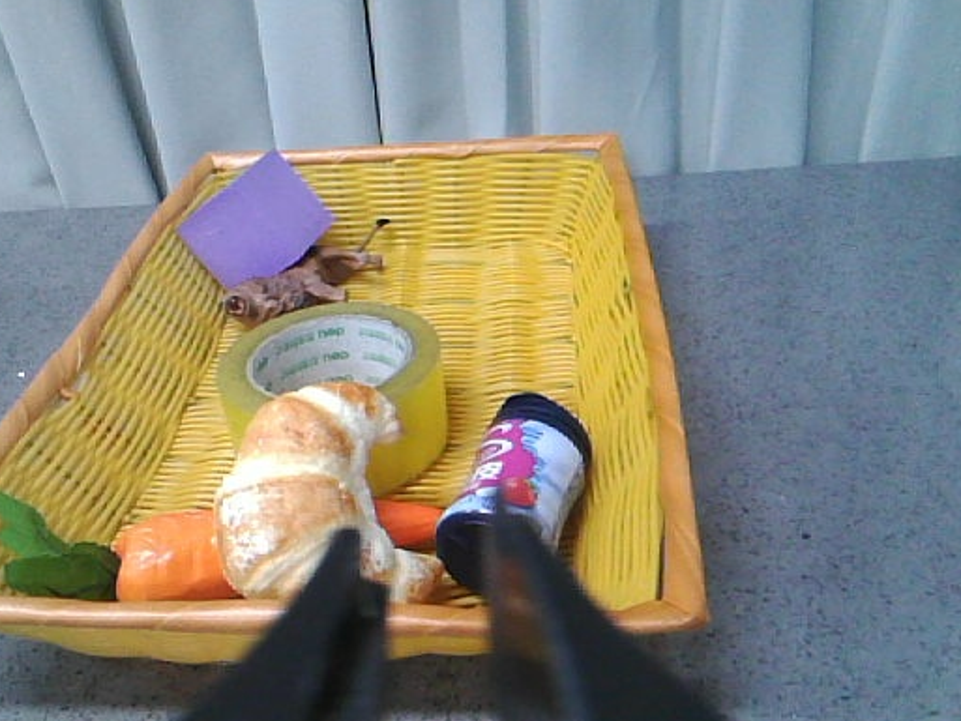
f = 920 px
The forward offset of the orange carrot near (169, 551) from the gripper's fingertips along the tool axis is 205 mm.
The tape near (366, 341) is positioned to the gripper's left.
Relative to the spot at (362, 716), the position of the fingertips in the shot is higher.
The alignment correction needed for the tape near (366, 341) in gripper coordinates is 32 mm to the left and 103 mm down.
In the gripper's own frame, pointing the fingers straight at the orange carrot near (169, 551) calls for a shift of 99 mm to the left and 130 mm down.
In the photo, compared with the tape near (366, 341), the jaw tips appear lower.
